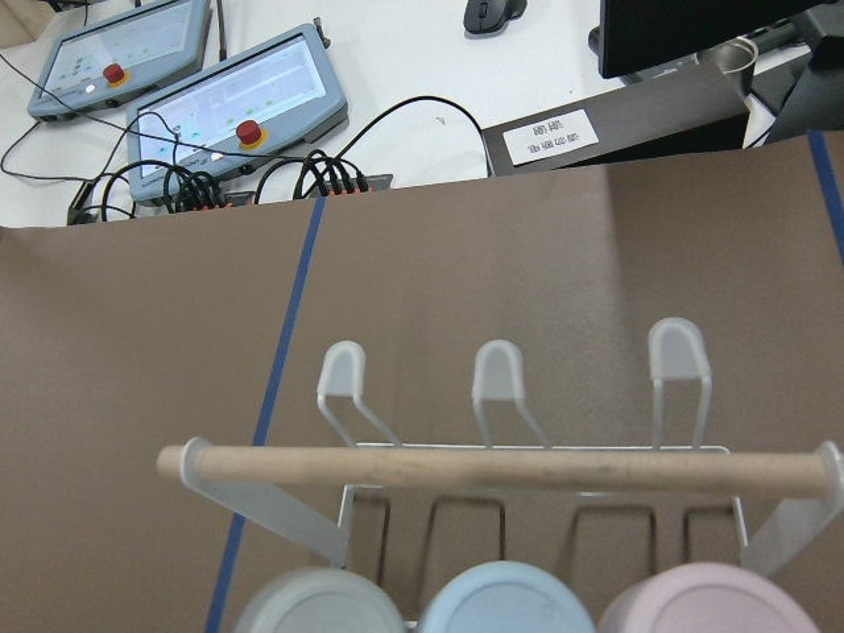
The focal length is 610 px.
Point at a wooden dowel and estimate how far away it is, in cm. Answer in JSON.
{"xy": [778, 475], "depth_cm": 18.1}
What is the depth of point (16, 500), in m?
0.465
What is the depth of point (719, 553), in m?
0.327
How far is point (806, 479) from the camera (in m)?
0.178
